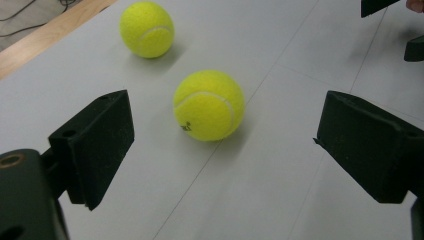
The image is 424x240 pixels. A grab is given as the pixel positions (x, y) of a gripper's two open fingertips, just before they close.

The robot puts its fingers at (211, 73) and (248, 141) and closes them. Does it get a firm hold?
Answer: Yes

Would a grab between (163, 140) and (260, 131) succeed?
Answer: No

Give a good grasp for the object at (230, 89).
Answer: [[164, 115], [254, 105]]

